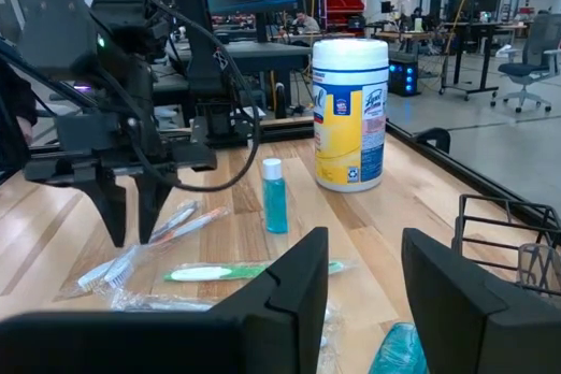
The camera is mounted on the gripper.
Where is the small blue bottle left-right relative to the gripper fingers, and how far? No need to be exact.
Probably 8 cm to the left.
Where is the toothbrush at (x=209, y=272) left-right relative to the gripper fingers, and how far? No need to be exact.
Probably 14 cm to the left.
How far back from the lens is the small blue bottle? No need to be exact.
The camera is 41 cm from the small blue bottle.
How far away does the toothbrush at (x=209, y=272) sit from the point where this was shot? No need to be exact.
36 cm from the camera.
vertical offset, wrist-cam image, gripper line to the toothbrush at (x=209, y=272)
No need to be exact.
16 cm down.
